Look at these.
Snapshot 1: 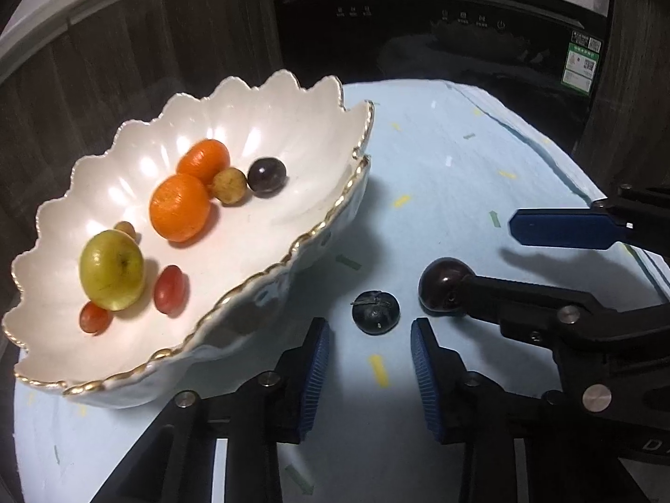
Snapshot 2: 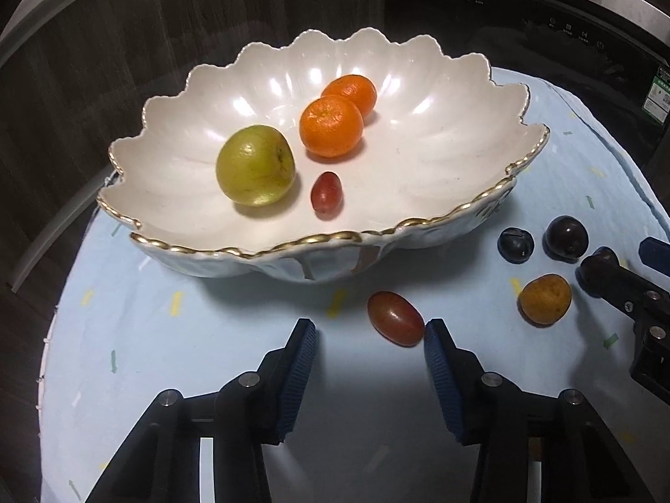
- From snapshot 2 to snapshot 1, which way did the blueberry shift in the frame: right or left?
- Left
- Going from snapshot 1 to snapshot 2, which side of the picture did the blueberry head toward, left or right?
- Right
